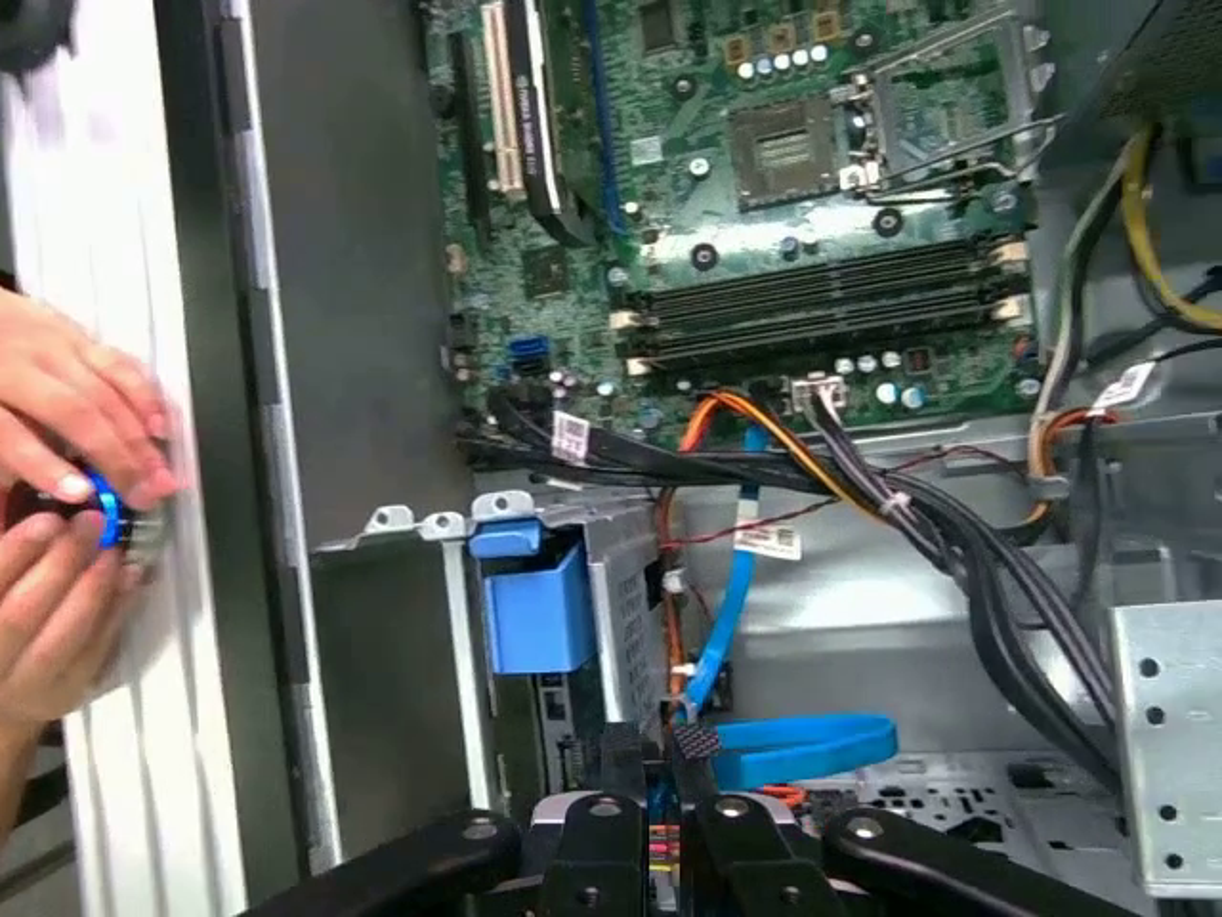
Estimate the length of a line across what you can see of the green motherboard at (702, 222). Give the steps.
Physical size ≈ 25.1 cm
Endpoints: (447, 222), (1032, 222)
Size in pixels = 1032 - 447 = 585 px
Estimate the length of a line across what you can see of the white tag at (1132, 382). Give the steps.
Physical size ≈ 2.3 cm
Endpoints: (1094, 417), (1155, 363)
Size in pixels = √((1155 - 1094)² + (417 - 363)²) = 81 px
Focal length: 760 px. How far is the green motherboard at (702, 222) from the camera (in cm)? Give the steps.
Depth = focal length × physical size / size in pixels = 760 × 25.1 / 585 = 32.6 cm
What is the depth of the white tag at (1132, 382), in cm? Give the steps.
Depth = focal length × physical size / size in pixels = 760 × 2.3 / 81 = 21.6 cm
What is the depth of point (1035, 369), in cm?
28.9
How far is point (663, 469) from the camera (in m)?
0.27
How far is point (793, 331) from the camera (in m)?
0.31
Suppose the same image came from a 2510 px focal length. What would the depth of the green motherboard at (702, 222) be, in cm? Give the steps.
Depth = focal length × physical size / size in pixels = 2510 × 25.1 / 585 = 107.7 cm
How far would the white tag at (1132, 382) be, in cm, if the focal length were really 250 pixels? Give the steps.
Depth = focal length × physical size / size in pixels = 250 × 2.3 / 81 = 7.1 cm
